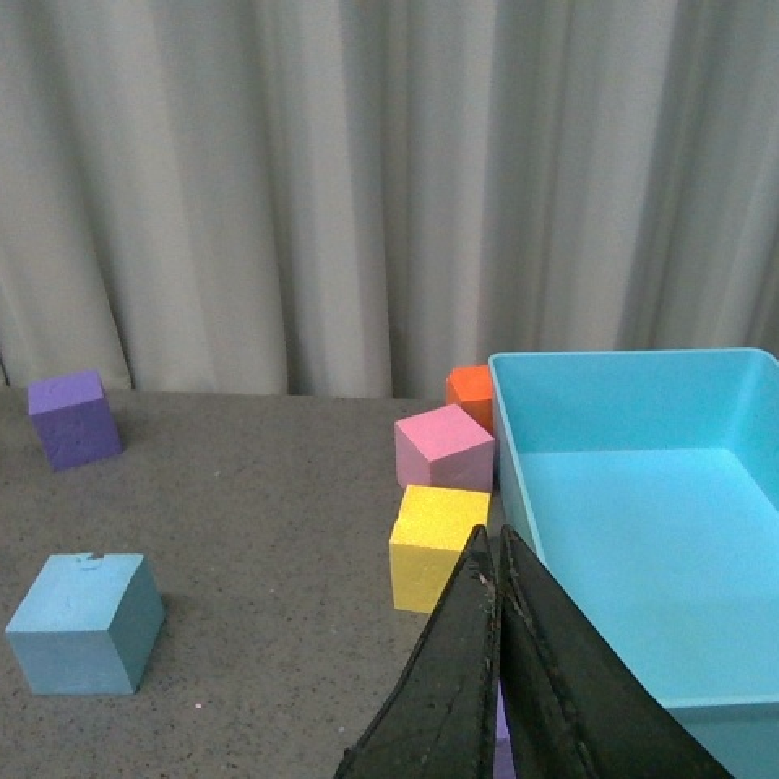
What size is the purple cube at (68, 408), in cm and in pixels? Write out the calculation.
True span ≈ 8.2 cm
Edges: (57, 376), (86, 461)
Span in pixels = √((86 - 57)² + (461 - 376)²) = 90 px
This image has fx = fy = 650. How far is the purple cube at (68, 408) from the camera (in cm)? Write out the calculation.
Distance = focal length × true span / span in pixels = 650 × 8.2 / 90 = 59.2 cm
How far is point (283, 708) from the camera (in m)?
0.38
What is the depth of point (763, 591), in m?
0.45
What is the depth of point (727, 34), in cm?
54.1
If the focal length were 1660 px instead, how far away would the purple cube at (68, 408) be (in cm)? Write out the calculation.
Distance = focal length × true span / span in pixels = 1660 × 8.2 / 90 = 151.2 cm
